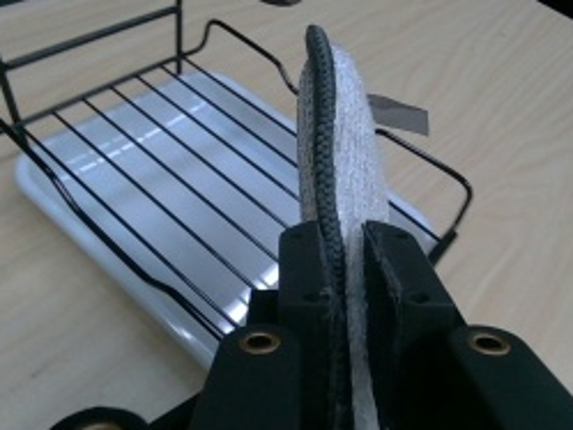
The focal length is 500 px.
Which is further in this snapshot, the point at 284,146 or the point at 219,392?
the point at 284,146

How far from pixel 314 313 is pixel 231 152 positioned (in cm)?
23.5

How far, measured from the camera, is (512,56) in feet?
1.489

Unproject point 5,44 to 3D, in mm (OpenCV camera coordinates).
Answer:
(-187, -114, 340)

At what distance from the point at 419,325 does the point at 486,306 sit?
21.6 centimetres

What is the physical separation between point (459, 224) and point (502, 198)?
4.7cm

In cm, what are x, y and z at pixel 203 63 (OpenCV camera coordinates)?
(-5.9, -10.9, 36.5)

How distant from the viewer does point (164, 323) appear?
209 mm

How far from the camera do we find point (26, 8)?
1.217ft

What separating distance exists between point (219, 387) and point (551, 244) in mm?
302

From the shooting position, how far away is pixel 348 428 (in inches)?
3.38

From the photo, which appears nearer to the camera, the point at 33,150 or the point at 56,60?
the point at 33,150

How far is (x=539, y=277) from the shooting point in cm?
29.0

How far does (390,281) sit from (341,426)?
0.088ft

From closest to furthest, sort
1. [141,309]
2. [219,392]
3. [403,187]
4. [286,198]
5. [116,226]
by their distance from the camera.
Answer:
[219,392]
[141,309]
[116,226]
[286,198]
[403,187]

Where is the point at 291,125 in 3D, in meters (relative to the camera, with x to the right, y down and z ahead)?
(0.003, -0.054, 0.305)

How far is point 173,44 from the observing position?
0.371 metres

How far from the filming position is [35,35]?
1.158ft

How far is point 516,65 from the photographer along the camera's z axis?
444 millimetres

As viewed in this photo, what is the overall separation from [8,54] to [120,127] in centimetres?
12.0

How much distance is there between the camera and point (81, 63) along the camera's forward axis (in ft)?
1.121

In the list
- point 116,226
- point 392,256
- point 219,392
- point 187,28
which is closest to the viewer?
point 219,392
